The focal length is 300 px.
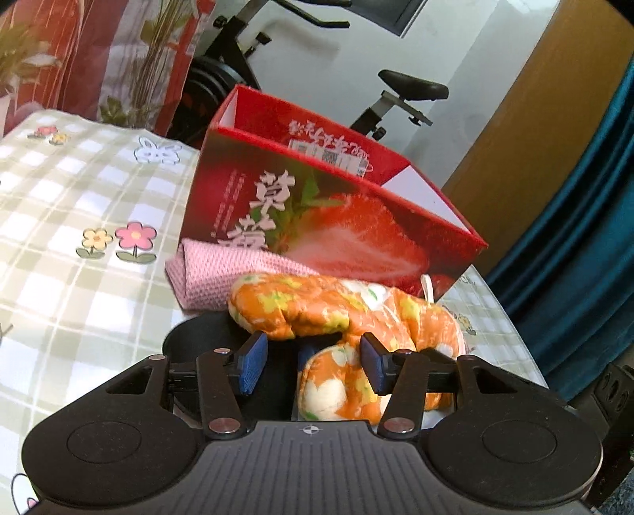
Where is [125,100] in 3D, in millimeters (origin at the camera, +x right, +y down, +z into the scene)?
(-478, -427, 549)

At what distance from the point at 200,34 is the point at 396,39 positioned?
79.6 cm

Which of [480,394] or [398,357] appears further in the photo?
[398,357]

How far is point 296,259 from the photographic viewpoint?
0.880 feet

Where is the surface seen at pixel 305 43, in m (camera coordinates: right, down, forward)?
(-0.034, -0.945, 0.987)

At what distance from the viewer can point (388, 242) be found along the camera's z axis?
0.271 metres

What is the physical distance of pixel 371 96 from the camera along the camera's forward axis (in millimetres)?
1111

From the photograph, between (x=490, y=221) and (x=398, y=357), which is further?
(x=490, y=221)

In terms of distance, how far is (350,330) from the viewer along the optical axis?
0.532 ft

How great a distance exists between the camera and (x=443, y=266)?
30.7cm

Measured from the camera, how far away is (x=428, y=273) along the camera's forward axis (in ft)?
1.020

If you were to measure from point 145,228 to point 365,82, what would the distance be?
1.179 metres

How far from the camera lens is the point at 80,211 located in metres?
0.226

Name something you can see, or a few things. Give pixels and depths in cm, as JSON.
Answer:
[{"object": "checked tablecloth", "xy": [79, 206], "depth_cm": 22.8}, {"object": "mitt", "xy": [337, 380], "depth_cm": 14.2}]

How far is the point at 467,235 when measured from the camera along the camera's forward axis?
0.280 meters

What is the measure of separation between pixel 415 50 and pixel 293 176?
4.024 ft

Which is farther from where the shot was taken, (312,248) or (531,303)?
(531,303)

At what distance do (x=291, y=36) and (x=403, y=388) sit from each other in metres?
1.353
